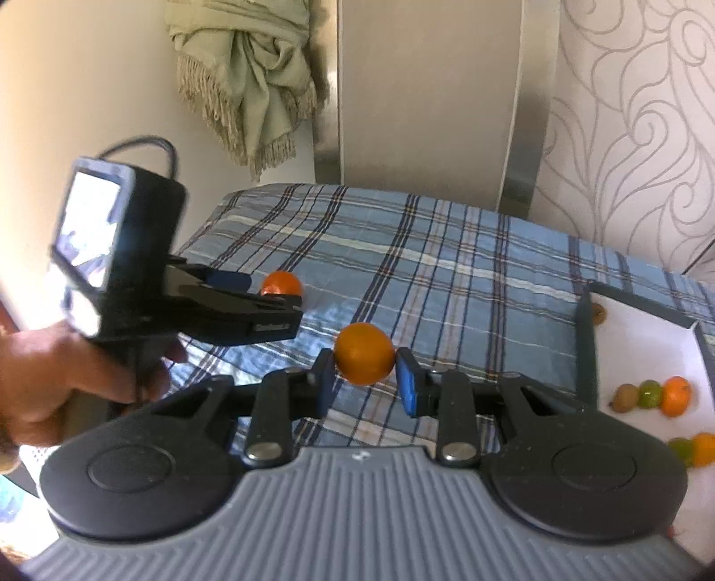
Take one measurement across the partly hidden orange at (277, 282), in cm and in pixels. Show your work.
True size ≈ 3.5 cm
Endpoints: (263, 282), (301, 283)
Apparent size = √((301 - 263)² + (283 - 282)²) = 38 px
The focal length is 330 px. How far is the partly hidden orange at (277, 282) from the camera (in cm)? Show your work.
Depth = focal length · true size / apparent size = 330 · 3.5 / 38 = 30.4 cm
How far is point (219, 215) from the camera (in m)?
0.49
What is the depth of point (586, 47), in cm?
33.1
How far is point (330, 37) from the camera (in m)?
0.43
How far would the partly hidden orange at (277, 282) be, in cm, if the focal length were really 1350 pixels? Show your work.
Depth = focal length · true size / apparent size = 1350 · 3.5 / 38 = 124.3 cm
